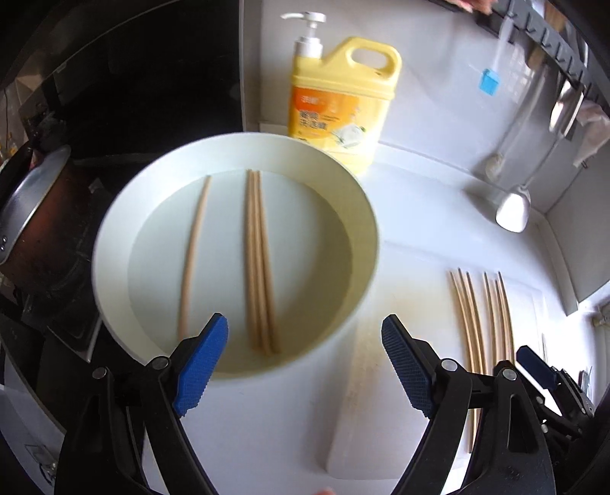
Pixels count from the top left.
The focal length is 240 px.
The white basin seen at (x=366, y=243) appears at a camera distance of 22 centimeters.
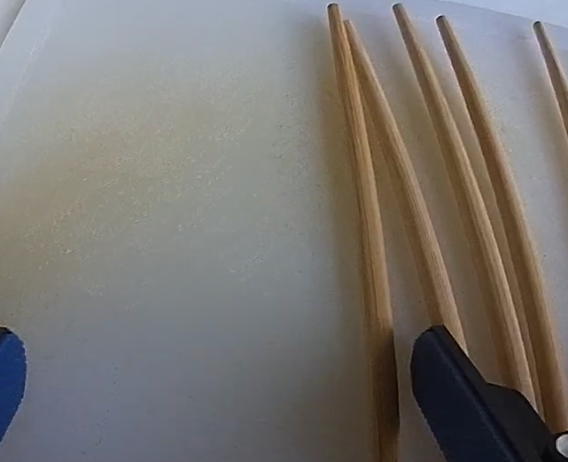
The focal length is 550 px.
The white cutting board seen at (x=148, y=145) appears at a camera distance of 15 centimeters.
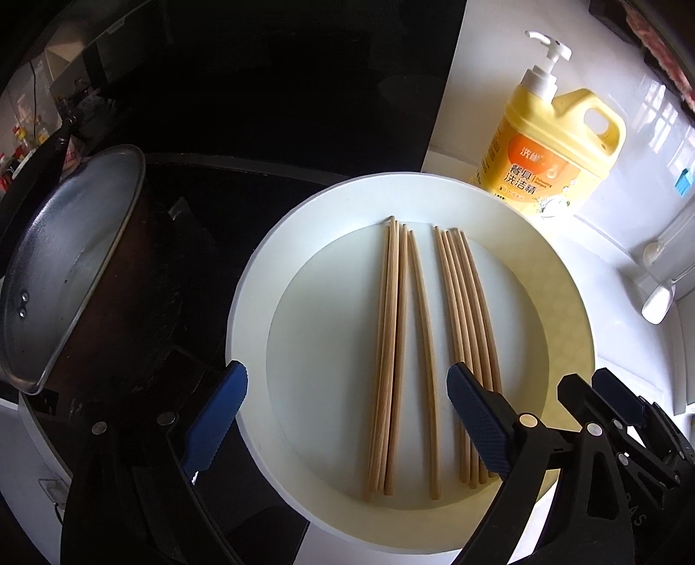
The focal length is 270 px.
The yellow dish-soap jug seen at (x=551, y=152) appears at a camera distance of 17 centimeters.
